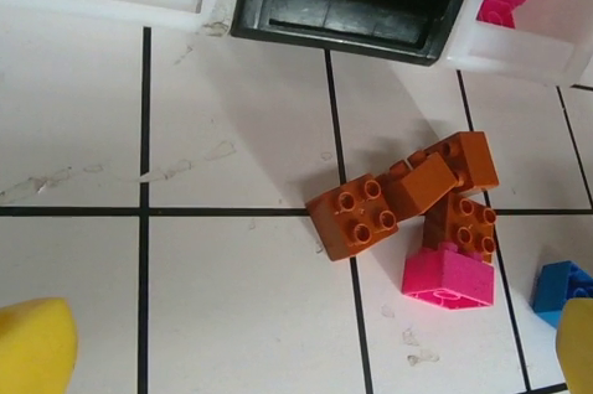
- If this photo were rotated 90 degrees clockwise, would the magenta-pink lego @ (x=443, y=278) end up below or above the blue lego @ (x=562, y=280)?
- above
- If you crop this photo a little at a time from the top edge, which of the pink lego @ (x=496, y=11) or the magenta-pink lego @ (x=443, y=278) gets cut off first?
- the pink lego
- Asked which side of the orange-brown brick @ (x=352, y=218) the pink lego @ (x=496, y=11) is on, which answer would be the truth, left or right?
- right
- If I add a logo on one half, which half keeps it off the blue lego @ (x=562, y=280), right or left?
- left
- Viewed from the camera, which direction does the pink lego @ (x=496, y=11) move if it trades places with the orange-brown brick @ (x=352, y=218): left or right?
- left
